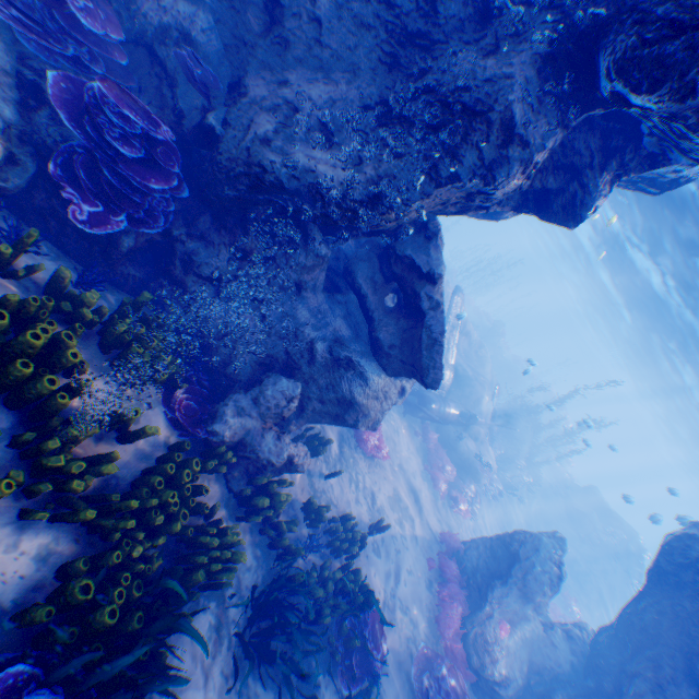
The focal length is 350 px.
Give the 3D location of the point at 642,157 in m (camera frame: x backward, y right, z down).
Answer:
(-5.48, 4.60, -3.01)

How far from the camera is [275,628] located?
19.2 ft

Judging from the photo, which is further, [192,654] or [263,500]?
[263,500]

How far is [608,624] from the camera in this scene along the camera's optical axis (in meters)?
10.9

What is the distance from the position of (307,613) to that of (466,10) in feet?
34.3

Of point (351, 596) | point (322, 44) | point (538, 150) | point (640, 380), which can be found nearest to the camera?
point (538, 150)

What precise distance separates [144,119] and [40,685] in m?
6.15

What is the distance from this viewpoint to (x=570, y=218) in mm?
6418

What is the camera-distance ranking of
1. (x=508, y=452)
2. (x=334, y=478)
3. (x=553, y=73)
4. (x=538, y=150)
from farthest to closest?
1. (x=508, y=452)
2. (x=334, y=478)
3. (x=538, y=150)
4. (x=553, y=73)

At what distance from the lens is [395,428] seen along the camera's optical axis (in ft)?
50.3

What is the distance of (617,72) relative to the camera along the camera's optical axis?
3871 millimetres

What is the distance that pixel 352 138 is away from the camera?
5.57 metres

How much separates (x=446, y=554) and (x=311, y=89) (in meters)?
13.8

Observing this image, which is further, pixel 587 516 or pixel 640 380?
pixel 640 380

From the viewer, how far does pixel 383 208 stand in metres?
5.36

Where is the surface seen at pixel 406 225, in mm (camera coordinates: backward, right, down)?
(-6590, 1081, -2337)

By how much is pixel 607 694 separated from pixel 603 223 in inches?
950

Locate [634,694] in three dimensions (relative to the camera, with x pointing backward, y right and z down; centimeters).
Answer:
(-820, 667, 808)

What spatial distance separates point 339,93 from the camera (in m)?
5.63

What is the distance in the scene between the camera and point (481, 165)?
16.7 ft

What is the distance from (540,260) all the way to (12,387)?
7541 centimetres

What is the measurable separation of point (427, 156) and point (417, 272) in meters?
2.03

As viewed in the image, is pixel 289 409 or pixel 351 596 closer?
pixel 289 409
